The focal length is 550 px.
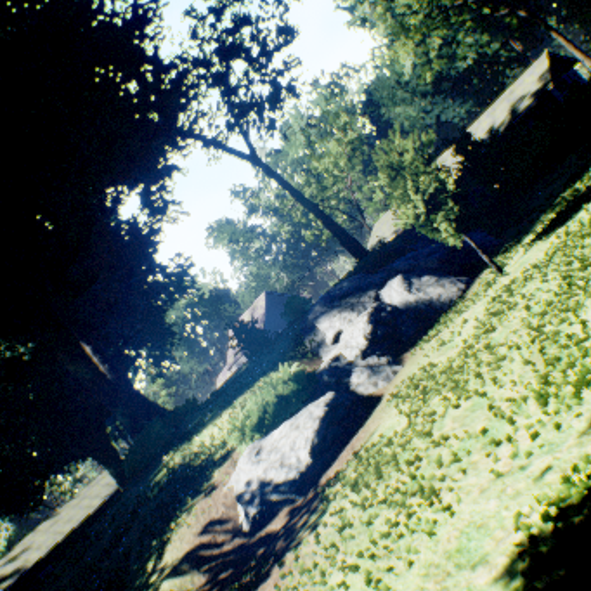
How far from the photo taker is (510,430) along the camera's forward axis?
6936mm

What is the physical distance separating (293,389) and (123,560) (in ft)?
21.8

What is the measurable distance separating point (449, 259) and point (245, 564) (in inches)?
530

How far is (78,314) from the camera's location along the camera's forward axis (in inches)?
1612

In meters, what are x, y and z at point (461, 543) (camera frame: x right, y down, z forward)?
(1.59, 2.39, 5.63)

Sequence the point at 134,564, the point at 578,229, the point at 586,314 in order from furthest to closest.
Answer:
1. the point at 134,564
2. the point at 578,229
3. the point at 586,314

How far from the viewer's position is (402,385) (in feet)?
44.9

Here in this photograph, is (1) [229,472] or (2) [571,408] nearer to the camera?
(2) [571,408]

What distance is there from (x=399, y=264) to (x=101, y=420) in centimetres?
3281

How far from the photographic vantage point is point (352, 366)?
53.2 feet

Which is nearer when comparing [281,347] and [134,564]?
[134,564]

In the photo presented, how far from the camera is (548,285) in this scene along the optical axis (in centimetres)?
1117

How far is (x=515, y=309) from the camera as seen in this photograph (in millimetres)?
11536

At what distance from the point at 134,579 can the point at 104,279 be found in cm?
2843

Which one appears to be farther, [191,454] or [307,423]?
[191,454]

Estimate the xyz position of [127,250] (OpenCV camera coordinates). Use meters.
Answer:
(-12.75, -3.44, 40.93)

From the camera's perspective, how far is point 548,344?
27.3 ft

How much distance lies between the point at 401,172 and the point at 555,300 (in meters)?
7.16

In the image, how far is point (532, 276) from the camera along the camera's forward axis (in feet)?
42.0

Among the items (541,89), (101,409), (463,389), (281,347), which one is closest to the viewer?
(463,389)

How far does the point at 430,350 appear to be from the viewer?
1462 cm

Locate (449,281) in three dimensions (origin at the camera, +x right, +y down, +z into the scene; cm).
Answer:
(500, -50, 1856)

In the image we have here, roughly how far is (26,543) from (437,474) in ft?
165
